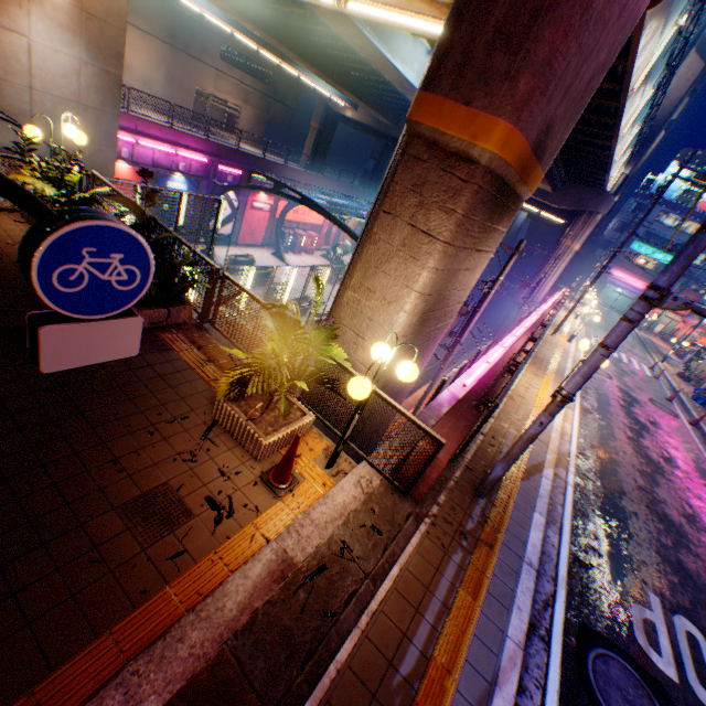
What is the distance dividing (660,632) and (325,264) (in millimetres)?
33930

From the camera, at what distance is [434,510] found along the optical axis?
567 centimetres

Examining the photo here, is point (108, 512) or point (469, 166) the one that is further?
point (469, 166)

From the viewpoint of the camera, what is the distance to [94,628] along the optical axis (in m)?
2.89

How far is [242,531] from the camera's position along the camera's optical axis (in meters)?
3.99

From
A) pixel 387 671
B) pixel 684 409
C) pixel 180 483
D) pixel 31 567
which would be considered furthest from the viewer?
pixel 684 409

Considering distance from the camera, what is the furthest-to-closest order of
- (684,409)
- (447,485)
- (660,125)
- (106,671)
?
1. (660,125)
2. (684,409)
3. (447,485)
4. (106,671)

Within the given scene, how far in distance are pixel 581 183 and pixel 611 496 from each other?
30398 millimetres

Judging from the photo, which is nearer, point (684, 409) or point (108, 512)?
point (108, 512)

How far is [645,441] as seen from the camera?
41.7ft

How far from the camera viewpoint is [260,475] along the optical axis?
462 centimetres

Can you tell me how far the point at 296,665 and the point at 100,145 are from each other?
787 inches

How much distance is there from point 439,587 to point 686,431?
58.4ft

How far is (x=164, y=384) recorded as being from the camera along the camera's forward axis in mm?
5383

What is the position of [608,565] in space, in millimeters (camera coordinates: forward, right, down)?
(6531, 4725, 3929)

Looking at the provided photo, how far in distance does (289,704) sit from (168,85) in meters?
50.1

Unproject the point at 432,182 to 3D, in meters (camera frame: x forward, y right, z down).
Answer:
(4.88, 1.10, -2.35)

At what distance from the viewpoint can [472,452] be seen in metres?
7.43

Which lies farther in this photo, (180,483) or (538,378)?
(538,378)

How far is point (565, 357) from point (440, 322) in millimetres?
13460

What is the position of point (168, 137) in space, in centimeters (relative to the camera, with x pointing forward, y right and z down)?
(2114, -1107, -1292)

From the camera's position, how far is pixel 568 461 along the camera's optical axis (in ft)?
30.2

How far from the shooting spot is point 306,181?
104 feet
